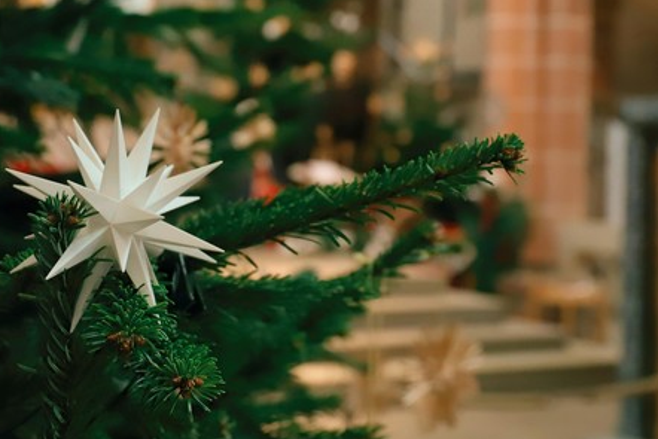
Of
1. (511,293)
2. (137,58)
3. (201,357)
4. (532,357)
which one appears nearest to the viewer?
(201,357)

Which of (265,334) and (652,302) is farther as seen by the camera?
(652,302)

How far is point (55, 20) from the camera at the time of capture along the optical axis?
134 cm

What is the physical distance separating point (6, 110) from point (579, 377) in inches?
258

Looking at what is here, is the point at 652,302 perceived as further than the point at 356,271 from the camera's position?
Yes

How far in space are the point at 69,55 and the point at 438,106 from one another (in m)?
8.82

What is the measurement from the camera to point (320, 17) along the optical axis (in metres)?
9.34

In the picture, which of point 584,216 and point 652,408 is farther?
point 584,216

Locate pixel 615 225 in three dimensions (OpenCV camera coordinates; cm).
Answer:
(250, 5, 881)

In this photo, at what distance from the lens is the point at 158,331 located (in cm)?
56

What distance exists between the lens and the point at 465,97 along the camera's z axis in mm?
14536

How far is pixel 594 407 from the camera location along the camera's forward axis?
6745mm

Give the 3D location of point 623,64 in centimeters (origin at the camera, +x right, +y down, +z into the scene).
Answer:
(401, -212, 1362)

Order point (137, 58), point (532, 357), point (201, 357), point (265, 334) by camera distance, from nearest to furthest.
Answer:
point (201, 357) < point (265, 334) < point (137, 58) < point (532, 357)

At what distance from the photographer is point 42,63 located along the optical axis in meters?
1.24

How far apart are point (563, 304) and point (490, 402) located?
4.34 meters

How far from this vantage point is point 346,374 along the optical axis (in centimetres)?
599

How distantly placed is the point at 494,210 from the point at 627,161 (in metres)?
3.59

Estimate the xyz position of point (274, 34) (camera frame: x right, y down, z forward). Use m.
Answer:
(-0.50, -1.70, 9.03)

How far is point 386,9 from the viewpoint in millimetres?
18217

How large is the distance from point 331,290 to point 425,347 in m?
0.61

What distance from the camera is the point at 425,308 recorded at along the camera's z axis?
24.6ft

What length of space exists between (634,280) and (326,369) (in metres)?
1.83
